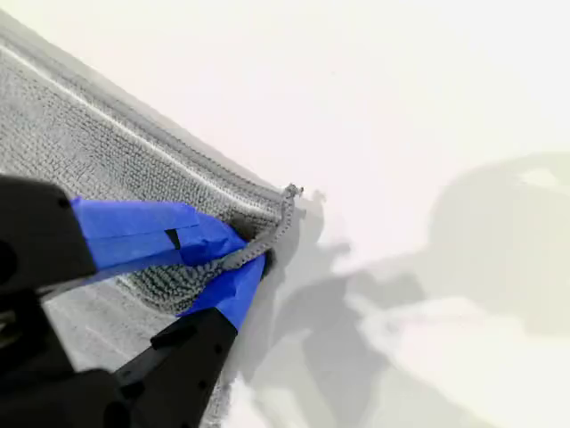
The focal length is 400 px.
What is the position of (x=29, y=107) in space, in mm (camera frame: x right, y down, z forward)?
(-112, -46, 176)

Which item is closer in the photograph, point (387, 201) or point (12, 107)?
point (387, 201)

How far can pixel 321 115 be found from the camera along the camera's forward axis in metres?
0.147

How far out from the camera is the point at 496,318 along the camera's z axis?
14.7 cm

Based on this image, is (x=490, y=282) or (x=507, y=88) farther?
(x=490, y=282)

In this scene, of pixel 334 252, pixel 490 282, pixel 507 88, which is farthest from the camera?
pixel 334 252

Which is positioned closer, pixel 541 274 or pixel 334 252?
pixel 541 274

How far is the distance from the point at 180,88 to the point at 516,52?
4.80 inches

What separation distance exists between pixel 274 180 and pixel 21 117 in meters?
0.116

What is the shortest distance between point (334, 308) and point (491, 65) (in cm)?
10.7

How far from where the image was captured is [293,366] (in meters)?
0.190

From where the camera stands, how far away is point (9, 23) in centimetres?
18.7

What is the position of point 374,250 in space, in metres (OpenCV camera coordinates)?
(0.034, 0.014, 0.157)

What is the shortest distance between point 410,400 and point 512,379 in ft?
0.137

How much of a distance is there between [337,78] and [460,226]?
0.067 meters

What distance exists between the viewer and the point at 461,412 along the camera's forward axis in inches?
6.48

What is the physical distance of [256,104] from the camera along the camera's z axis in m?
0.156

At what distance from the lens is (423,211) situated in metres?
0.145

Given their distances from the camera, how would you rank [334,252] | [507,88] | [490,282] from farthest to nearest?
[334,252] > [490,282] > [507,88]

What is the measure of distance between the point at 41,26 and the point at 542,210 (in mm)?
217

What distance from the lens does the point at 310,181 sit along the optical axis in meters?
0.158

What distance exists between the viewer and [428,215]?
144mm

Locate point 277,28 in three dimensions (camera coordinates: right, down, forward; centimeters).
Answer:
(-0.4, -6.5, 14.3)
